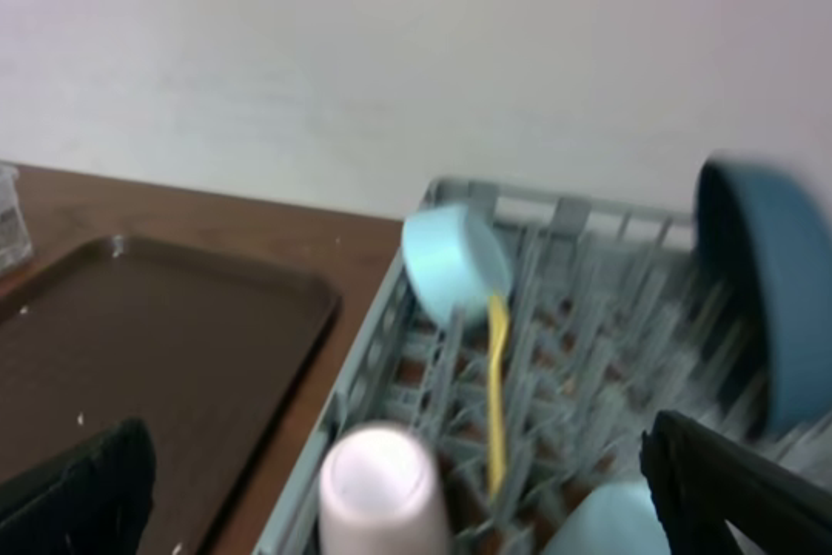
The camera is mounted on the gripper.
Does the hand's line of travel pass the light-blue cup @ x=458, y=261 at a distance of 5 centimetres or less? no
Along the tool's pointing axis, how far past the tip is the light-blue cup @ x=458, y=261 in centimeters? 28.9 centimetres
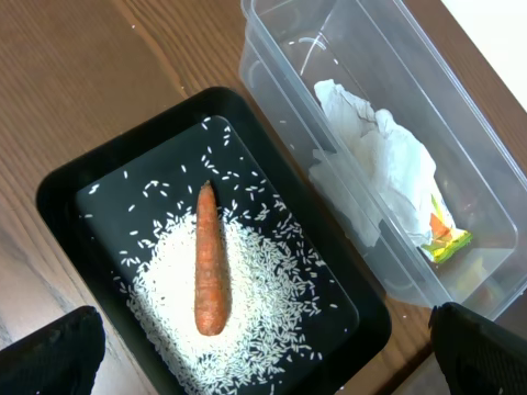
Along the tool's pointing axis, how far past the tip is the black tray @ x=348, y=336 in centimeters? 17.4 centimetres
